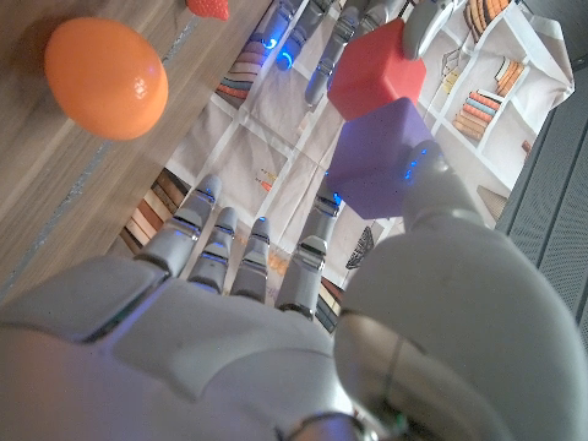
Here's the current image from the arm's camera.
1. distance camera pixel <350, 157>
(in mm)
135
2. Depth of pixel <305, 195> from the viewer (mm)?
655
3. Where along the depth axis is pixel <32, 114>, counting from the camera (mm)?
196
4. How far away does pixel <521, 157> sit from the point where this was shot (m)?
0.845
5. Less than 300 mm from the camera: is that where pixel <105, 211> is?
Nope
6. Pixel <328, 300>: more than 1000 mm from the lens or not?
Nope
